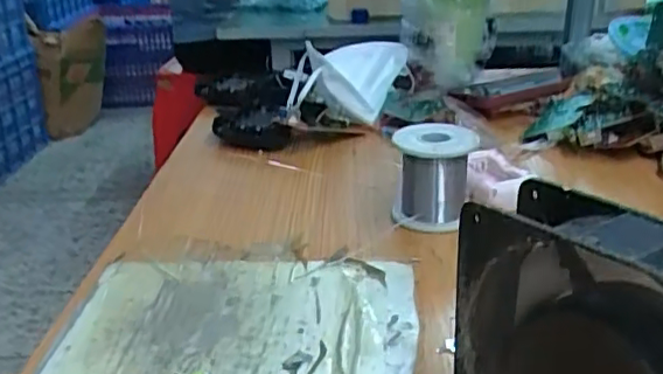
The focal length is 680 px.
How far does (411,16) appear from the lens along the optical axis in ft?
3.069

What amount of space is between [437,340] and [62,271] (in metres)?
1.710

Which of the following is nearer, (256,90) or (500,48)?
(256,90)

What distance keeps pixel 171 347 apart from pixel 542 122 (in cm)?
45.9

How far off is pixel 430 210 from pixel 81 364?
0.862 feet

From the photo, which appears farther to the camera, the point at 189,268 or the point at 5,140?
the point at 5,140

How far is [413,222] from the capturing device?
1.637 ft

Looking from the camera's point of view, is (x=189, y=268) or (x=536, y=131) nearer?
(x=189, y=268)

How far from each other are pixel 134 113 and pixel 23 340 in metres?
1.318

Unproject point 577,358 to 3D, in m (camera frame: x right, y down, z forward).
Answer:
(0.093, 0.064, 0.258)

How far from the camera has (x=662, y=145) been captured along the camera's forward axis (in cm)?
61.0

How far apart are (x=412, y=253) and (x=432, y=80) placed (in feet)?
1.204

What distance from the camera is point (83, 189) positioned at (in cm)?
243.5

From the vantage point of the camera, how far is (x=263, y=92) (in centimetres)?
78.7

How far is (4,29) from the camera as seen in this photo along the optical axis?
2.495m

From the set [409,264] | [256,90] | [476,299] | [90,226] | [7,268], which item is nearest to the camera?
[476,299]

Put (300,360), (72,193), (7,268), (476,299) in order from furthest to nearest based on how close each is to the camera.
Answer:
(72,193) → (7,268) → (300,360) → (476,299)

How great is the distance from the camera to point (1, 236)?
2.100m

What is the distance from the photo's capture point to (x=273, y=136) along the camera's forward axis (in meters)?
0.675

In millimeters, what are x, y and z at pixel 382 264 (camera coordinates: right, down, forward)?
(34, 51, 453)

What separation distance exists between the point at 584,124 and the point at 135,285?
43.3 centimetres

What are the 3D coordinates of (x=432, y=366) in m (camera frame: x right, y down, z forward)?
(0.052, 0.093, 0.355)

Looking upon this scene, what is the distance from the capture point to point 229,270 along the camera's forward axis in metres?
0.454
